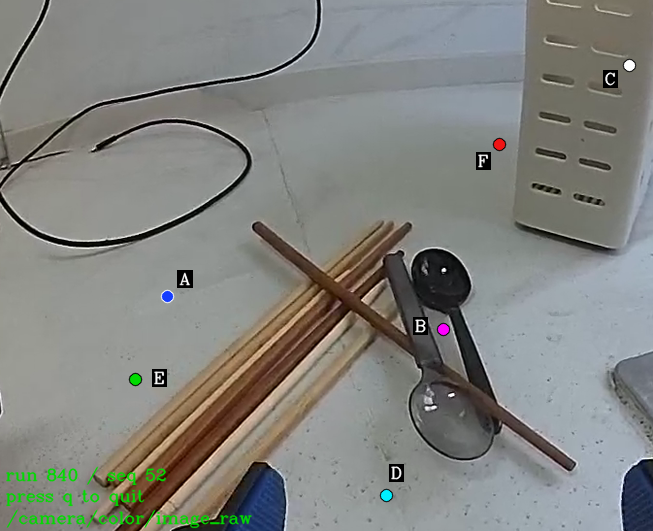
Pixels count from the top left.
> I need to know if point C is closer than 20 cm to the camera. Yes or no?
no
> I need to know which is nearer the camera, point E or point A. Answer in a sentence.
I'd say point E.
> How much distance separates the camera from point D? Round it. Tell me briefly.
22 cm or so.
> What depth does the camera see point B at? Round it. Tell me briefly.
30 cm or so.
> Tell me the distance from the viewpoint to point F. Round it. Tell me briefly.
51 cm, roughly.
